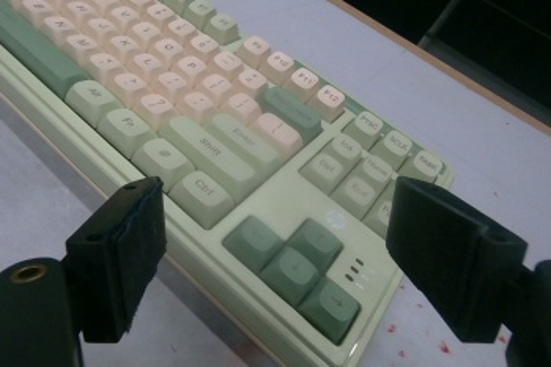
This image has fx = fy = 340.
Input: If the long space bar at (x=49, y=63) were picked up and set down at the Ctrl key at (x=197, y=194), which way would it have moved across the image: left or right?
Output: right
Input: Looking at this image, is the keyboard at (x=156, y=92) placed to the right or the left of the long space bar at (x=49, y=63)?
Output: right
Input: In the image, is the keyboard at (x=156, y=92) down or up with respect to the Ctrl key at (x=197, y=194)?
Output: up
